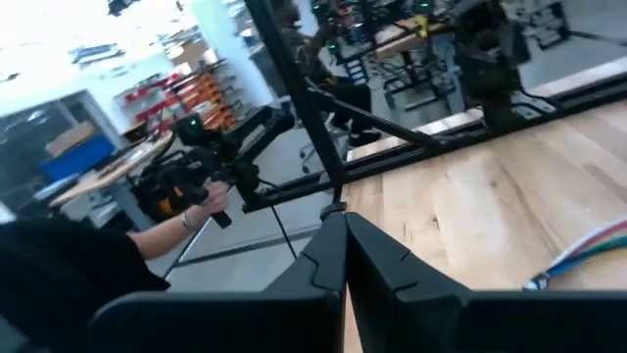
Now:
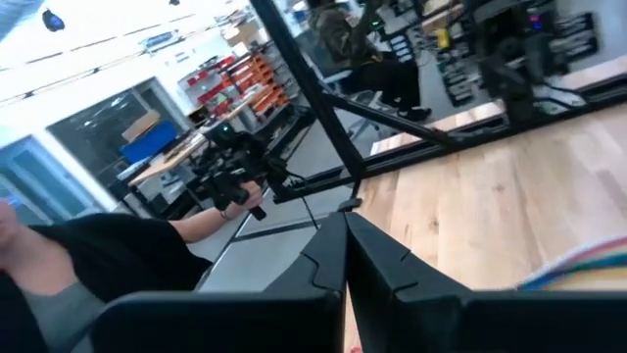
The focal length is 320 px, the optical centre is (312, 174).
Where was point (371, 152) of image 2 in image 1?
[348, 159]
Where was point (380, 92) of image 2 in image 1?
[333, 114]
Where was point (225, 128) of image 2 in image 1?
[193, 123]
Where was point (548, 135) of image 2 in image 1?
[526, 138]
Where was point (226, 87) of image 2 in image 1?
[170, 105]
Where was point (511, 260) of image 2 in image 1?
[527, 248]
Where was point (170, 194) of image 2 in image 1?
[100, 218]
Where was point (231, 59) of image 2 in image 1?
[177, 76]
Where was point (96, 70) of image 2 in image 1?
[13, 76]
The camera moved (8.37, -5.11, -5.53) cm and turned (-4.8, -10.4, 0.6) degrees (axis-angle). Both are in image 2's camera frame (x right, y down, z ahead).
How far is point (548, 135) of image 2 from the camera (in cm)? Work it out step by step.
Match in image 1: (526, 138)
Lens distortion: small
Corrected for the turn = (526, 138) rotated by (4.8, 10.4, -0.6) degrees = (627, 99)
Parallax in x = 627 - 548 = 79 px
Pixels from centre = 627 - 312 = 315 px
Depth = (focal length * move right - pixels from centre * move ahead) / parallax = (320 * 8.37 - 315 * (-5.53)) / 79 = (2678.4 - (-1741.95)) / 79 = 4420.35 / 79 = 56.0 cm
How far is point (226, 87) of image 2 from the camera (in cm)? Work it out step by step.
Match in image 1: (170, 105)
Lens distortion: small
Corrected for the turn = (170, 105) rotated by (4.8, 10.4, -0.6) degrees = (232, 83)
Parallax in x = 232 - 226 = 6 px, too small to triangulate
Estimated depth: about 457.6 cm
